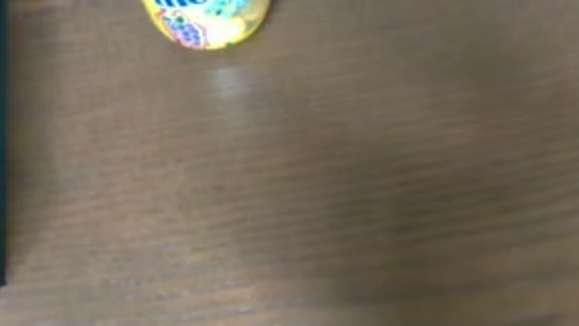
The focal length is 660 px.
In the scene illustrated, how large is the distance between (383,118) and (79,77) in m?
0.137

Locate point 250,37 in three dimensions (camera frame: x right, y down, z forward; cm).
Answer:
(-1.7, -5.7, 31.2)

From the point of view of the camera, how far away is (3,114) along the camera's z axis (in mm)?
309

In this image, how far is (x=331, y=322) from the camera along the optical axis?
0.857 ft

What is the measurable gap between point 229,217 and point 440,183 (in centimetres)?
9.1

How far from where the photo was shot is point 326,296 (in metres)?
0.265

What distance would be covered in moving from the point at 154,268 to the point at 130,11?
0.406 feet

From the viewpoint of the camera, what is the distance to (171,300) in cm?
27.1

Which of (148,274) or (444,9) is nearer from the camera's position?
(148,274)

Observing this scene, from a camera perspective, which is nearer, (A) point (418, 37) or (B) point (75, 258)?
(B) point (75, 258)

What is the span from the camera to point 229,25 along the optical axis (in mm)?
293

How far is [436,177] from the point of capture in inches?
11.00

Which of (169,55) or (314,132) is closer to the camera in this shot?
(314,132)

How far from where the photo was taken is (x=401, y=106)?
0.293 m

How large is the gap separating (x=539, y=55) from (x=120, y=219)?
7.85 inches

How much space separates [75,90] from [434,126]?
0.526ft

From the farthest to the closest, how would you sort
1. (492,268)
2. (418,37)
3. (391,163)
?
(418,37), (391,163), (492,268)

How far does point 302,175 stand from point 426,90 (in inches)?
2.68

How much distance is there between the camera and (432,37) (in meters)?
0.304

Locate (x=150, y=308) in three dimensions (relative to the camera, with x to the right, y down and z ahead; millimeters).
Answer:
(-55, 59, 271)

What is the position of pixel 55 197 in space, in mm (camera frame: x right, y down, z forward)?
(-98, 15, 293)

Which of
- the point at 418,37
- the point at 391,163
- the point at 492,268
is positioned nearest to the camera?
the point at 492,268

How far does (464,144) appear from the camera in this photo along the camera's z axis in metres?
0.283
